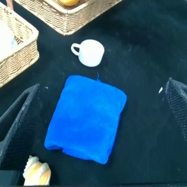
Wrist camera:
Width-wise, the blue cloth at pixel [85, 118] comes in at 11.4 cm.
Along the camera's viewing axis, the blue cloth at pixel [85, 118] is 29.1 cm out.
